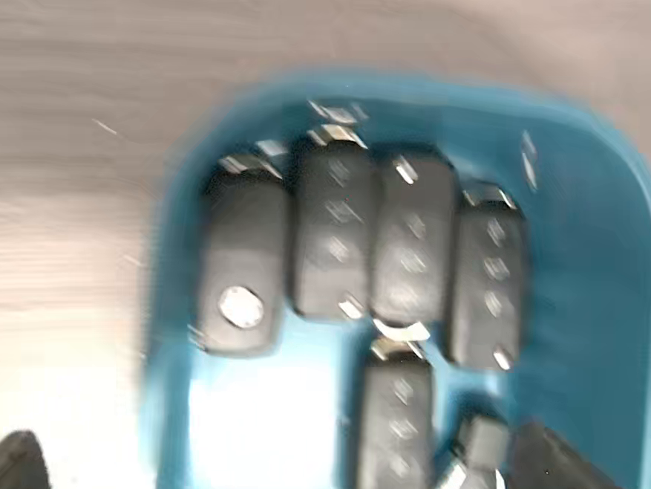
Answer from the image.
the black car key at [246, 233], width
Report lengths in cm. Digits only. 3.0
How far back from the lens is the black car key at [246, 233], in cm? Digits only. 17.5
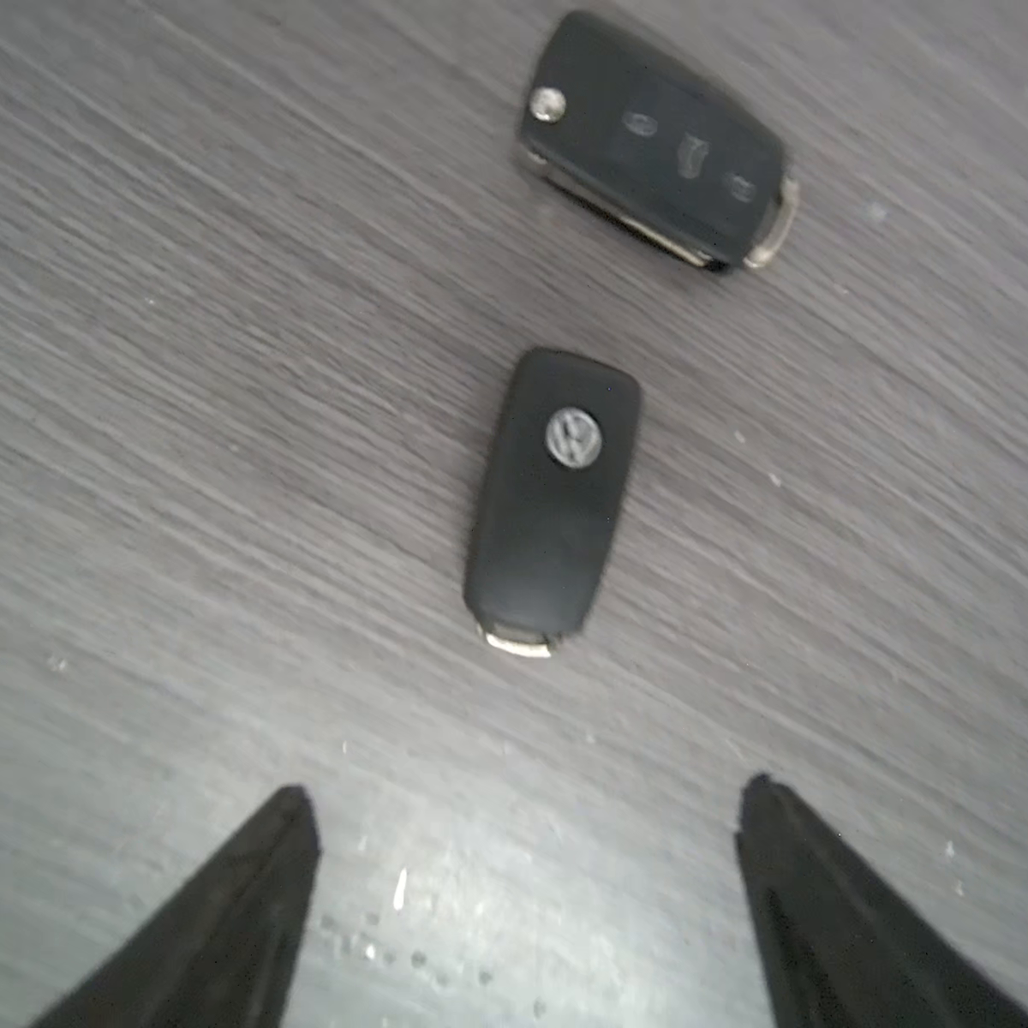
How far back from the lens is the black car key at [560, 455], in cm? Digits only. 12.9
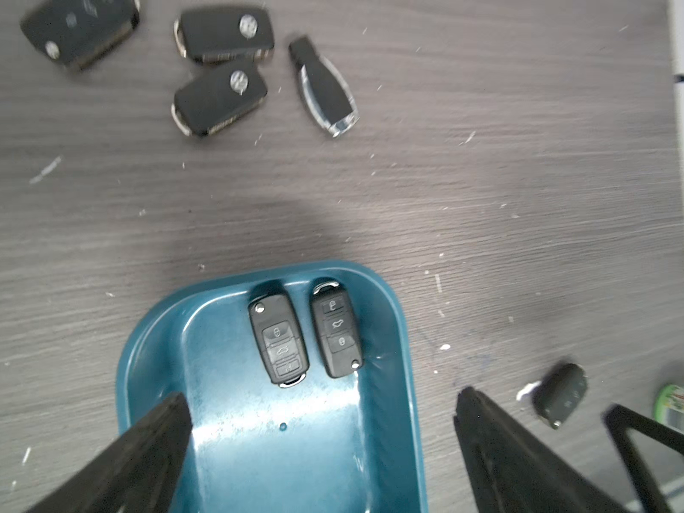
How far back from the lens is the black plastic car key fob at [322, 84], in cm? Digits only. 23.2
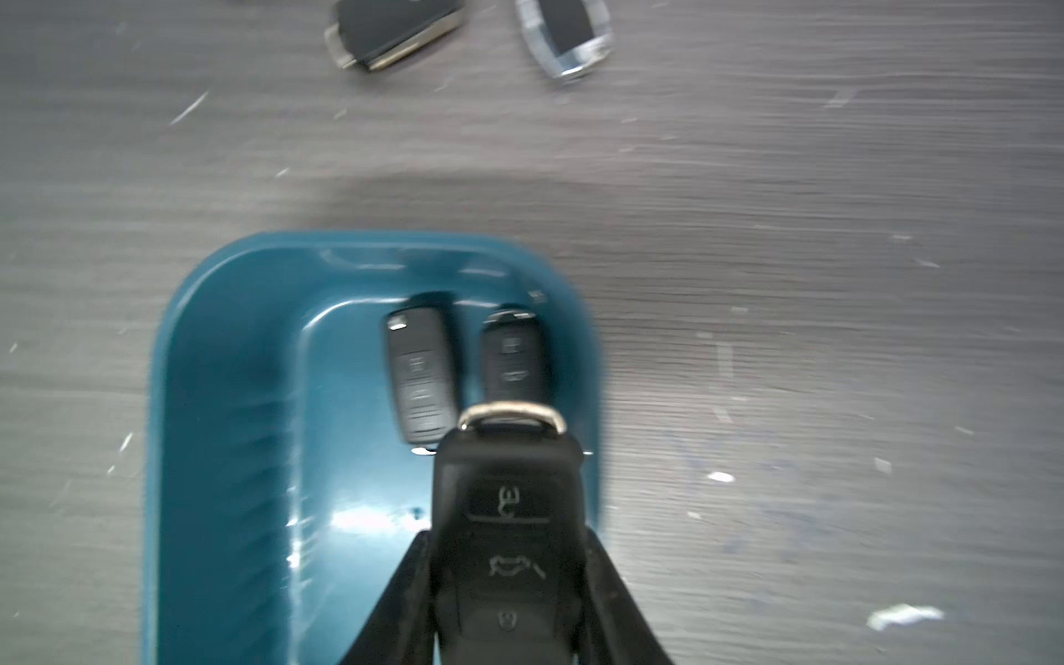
How far back from the lens is the black car key at [419, 344], in cm? Digits only. 16.8
